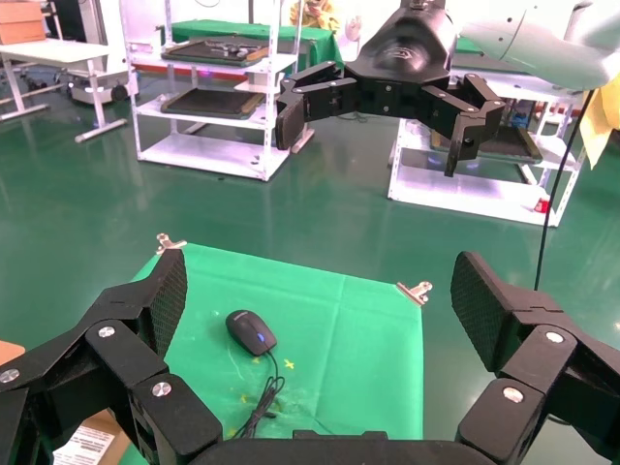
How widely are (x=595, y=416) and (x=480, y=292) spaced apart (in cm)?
4.6

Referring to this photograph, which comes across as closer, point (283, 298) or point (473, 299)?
point (473, 299)

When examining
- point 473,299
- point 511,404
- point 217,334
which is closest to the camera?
point 511,404

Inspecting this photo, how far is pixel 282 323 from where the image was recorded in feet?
2.475

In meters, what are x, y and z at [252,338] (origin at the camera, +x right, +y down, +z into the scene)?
(-0.094, 0.171, 0.676)

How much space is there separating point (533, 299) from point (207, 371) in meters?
0.609

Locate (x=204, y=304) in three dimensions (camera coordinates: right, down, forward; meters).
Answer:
(-0.196, 0.134, 0.777)

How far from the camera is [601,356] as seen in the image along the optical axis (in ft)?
0.328

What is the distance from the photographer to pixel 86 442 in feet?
1.773

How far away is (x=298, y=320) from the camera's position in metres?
0.763

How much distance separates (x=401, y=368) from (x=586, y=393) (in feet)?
2.042

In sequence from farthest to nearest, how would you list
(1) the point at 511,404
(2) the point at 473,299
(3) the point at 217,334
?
(3) the point at 217,334 > (2) the point at 473,299 > (1) the point at 511,404

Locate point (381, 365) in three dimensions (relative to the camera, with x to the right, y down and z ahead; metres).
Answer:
(0.115, 0.218, 0.689)

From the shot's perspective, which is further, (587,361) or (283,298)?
(283,298)

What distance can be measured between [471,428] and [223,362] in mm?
641

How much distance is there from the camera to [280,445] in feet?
0.231

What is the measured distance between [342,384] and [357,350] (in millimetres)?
76

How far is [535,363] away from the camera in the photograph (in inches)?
3.70

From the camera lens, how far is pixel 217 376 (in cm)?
64.8

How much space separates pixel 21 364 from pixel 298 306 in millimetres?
711

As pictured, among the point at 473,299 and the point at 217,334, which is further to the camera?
the point at 217,334

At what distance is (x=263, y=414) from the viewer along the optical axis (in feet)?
1.941

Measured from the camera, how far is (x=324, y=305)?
80.1cm
